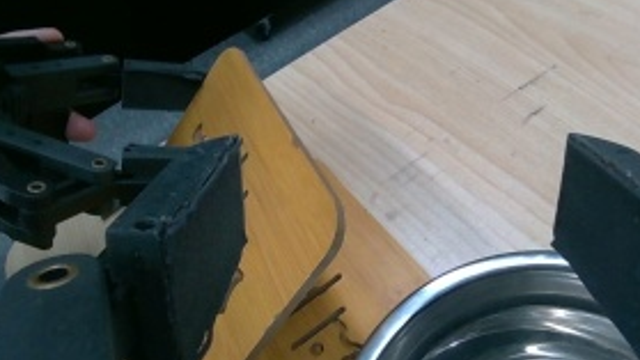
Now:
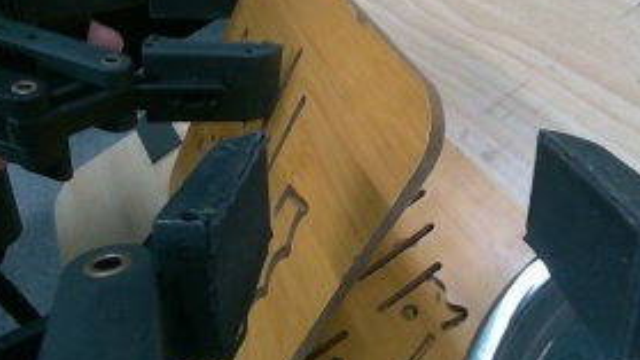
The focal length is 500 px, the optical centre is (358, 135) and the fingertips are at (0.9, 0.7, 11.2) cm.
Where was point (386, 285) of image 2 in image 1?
[300, 326]
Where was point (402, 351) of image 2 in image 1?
out of view
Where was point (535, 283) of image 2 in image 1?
[413, 308]
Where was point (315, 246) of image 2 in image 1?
[246, 304]
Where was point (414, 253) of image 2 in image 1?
[324, 299]
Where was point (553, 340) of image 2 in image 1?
[427, 356]
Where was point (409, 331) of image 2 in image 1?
out of view
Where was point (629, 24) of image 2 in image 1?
[510, 104]
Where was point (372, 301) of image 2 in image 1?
[288, 341]
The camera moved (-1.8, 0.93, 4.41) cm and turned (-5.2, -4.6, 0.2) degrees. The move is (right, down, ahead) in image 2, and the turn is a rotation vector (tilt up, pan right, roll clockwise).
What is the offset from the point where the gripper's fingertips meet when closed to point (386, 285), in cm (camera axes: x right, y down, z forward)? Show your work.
In image 1: (300, 326)
Lens distortion: small
Without the rotation = (300, 326) rotated by (5.2, 4.6, -0.2) degrees = (342, 275)
Shift in x = 342 - 386 = -44 px
Pixels from centre = 342 - 358 = -16 px
Depth = (focal length * move right - pixels from centre * move ahead) / shift = (500 * (-1.8) - (-16) * 4.41) / (-44) = (-900 - (-70.56)) / (-44) = -829.44 / (-44) = 18.9 cm
Right of the camera = (x - centre x) * depth / focal length = (386 - 358) * 18.9 / 500 = 1.1 cm
Down from the camera = (y - centre y) * depth / focal length = (285 - 135) * 18.9 / 500 = 5.7 cm
From the fingertips = (right, down, depth) - fingertips = (1.1, 5.7, 18.9) - (0.9, 0.7, 11.2) = (0.2, 5.0, 7.7) cm
Between the fingers? no
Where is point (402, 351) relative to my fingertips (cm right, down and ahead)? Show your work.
In image 1: out of view, so can't triangulate
Depth ~ 16.7 cm
Right of the camera = (x - centre x) * depth / focal length = (402 - 358) * 16.7 / 500 = 1.5 cm
Down from the camera = (y - centre y) * depth / focal length = (351 - 135) * 16.7 / 500 = 7.2 cm
From the fingertips = (right, down, depth) - fingertips = (1.5, 7.2, 16.7) - (0.9, 0.7, 11.2) = (0.6, 6.5, 5.5) cm
Between the fingers? no
